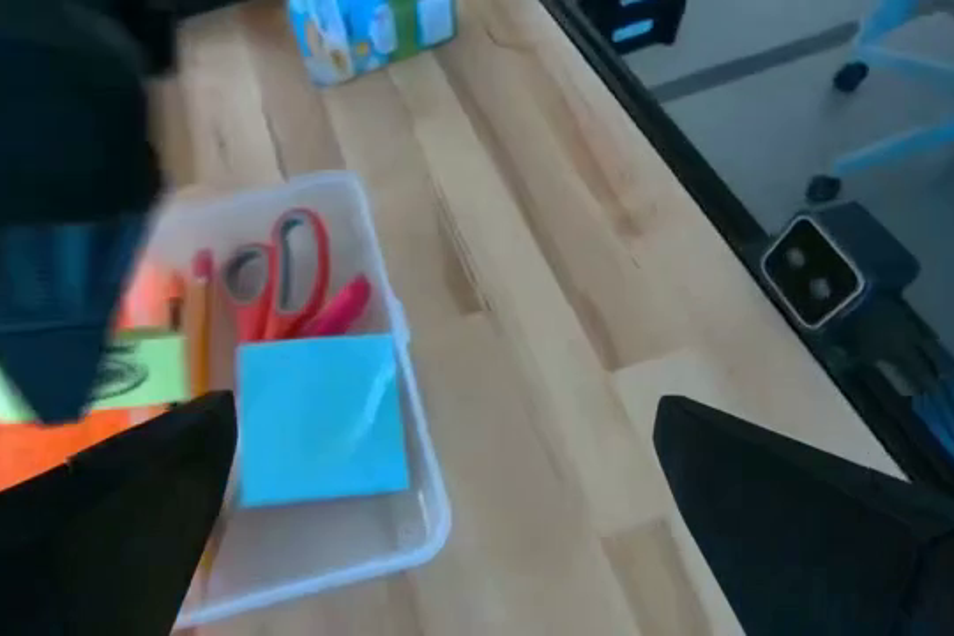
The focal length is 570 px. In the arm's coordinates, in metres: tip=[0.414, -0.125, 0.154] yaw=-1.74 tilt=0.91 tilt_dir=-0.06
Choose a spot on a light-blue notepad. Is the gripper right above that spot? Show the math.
Light-blue notepad: at (318, 421)
Going straight down, the gripper lands at: (487, 566)
Offset right in the image ≈ -0.074 m
Offset up in the image ≈ 0.061 m
Image right, in the arm's axes = (cos(yaw), sin(yaw)) = (cos(-1.74), sin(-1.74)) = (-0.168, -0.986)
Image up, in the arm's axes = (-sin(yaw), cos(yaw)) = (0.986, -0.168)
Move = offset right × image right + offset up × image up = -0.074 × (-0.168, -0.986) + 0.061 × (0.986, -0.168) = (0.073, 0.063) m
New position = tip + move = (0.414, -0.125) + (0.073, 0.063) = (0.487, -0.062) m
Distance to move = √(0.073² + 0.063²) = 0.096 m
Lined up (within 0.02 m)? 0.096 ≥ 0.02, so no
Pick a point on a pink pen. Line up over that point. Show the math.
Pink pen: at (341, 304)
Going straight down, the gripper lands at: (487, 566)
Offset right in the image ≈ -0.067 m
Offset up in the image ≈ 0.129 m
Image right, in the arm's axes = (cos(yaw), sin(yaw)) = (cos(-1.74), sin(-1.74)) = (-0.168, -0.986)
Image up, in the arm's axes = (-sin(yaw), cos(yaw)) = (0.986, -0.168)
Move = offset right × image right + offset up × image up = -0.067 × (-0.168, -0.986) + 0.129 × (0.986, -0.168) = (0.138, 0.044) m
New position = tip + move = (0.414, -0.125) + (0.138, 0.044) = (0.552, -0.081) m
Distance to move = √(0.138² + 0.044²) = 0.145 m
Lined up before the move (within 0.02 m)? 0.145 ≥ 0.02, so no
